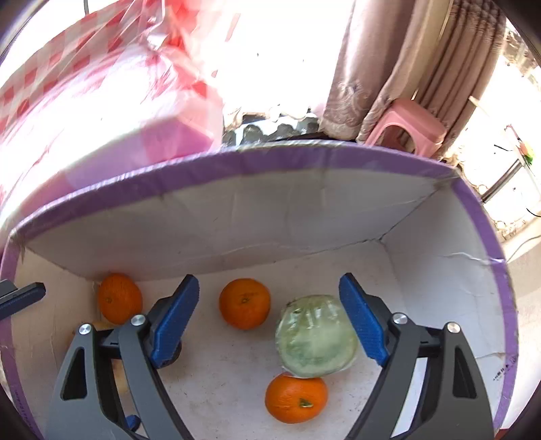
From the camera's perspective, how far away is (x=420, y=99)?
83.4 cm

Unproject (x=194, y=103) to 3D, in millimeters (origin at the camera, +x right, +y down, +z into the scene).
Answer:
(-49, -78, 115)

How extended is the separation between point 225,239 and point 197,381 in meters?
0.119

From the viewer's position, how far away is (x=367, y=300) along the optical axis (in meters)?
0.085

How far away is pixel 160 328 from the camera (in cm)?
6.6

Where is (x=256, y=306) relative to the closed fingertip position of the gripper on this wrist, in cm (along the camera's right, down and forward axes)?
(-1.0, 1.9, 0.3)

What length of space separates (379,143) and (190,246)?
1.081m

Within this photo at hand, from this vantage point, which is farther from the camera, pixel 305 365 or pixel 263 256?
pixel 263 256

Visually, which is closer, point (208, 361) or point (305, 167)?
point (305, 167)

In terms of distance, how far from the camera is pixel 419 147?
0.661 metres

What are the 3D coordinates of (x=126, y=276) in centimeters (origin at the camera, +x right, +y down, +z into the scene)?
(-11.6, 4.4, 13.7)

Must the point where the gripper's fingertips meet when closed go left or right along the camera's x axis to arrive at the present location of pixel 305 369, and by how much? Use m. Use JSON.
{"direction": "right", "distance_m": 0.022}

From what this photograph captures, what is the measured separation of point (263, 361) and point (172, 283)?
9.9 cm

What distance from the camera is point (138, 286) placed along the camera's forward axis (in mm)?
152

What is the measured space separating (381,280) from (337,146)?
148 mm

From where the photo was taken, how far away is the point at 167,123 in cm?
10.0

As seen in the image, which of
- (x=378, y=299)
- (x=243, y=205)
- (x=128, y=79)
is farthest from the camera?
(x=128, y=79)

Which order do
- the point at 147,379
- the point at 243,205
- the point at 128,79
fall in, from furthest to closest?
the point at 128,79 > the point at 243,205 > the point at 147,379

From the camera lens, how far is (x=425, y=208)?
0.132 meters

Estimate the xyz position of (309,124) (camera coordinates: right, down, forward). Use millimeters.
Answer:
(226, -551, 1063)

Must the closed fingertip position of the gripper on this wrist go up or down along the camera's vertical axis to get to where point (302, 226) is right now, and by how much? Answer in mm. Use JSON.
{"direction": "up", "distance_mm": 34}

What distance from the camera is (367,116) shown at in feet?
2.587

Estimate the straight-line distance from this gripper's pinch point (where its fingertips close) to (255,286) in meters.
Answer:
0.017

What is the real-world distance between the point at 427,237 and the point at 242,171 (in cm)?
15.5

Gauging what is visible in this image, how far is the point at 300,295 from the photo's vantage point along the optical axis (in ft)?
0.544

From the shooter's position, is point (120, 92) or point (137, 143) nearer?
point (137, 143)
